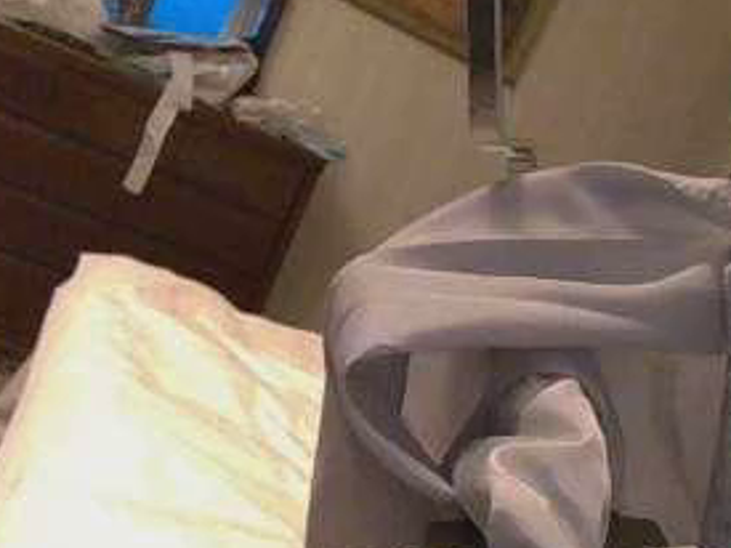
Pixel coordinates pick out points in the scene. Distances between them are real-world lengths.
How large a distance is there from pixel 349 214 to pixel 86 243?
0.984 meters

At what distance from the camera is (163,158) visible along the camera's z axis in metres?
3.032

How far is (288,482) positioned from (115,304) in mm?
500

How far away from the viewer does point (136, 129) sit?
3.000m

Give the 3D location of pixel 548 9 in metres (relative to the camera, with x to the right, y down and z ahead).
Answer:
(0.658, -0.944, 3.711)

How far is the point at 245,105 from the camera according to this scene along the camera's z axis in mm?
3157

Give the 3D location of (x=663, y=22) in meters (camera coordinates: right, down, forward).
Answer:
(1.108, -0.936, 3.819)

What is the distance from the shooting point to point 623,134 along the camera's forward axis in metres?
3.868

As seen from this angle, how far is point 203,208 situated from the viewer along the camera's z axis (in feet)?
10.119

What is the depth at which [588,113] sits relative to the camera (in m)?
3.821

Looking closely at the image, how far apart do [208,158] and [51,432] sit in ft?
7.297

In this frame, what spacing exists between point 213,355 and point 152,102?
1833 mm

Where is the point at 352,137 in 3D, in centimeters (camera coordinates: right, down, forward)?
(-3.9, -46.9, 363.6)

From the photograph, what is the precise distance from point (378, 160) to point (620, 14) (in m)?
1.048

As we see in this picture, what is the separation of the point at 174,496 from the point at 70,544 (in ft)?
0.408

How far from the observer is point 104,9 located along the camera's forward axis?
306.6 cm

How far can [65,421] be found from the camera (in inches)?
35.95

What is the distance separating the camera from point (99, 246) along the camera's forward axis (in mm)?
3040
